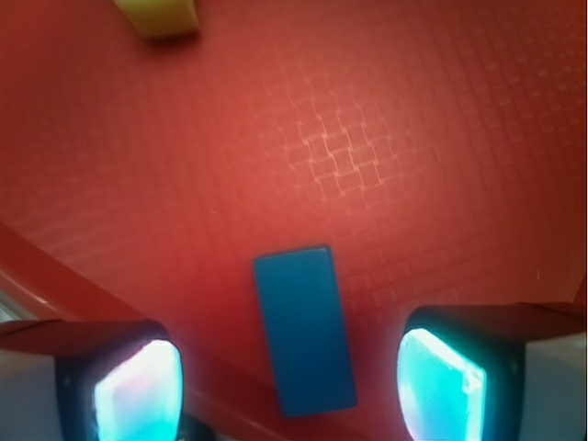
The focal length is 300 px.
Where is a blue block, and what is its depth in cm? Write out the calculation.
Position in the image: (297, 280)
Edges: (291, 252), (320, 412)
Apparent size = sqrt((320 - 291)^2 + (412 - 252)^2) = 163 px
Real size ≈ 6.0 cm
Depth = focal length * real size / apparent size = 300 * 6.0 / 163 = 11.0 cm
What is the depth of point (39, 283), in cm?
12.0
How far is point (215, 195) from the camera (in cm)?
12.8
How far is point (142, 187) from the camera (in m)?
0.130
